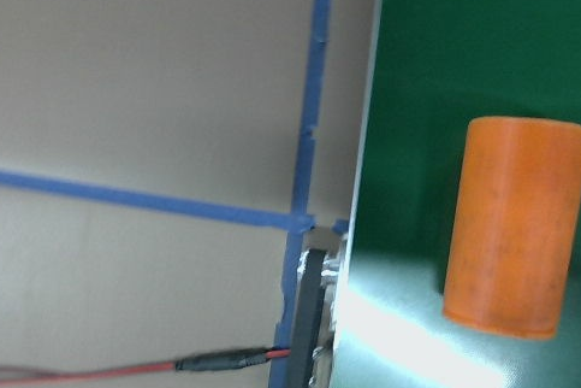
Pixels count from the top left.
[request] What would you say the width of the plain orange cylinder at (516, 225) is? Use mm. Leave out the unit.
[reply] 48
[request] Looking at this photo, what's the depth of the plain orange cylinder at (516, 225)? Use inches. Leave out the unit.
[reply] 8.6
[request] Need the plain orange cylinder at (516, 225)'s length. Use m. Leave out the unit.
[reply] 0.085
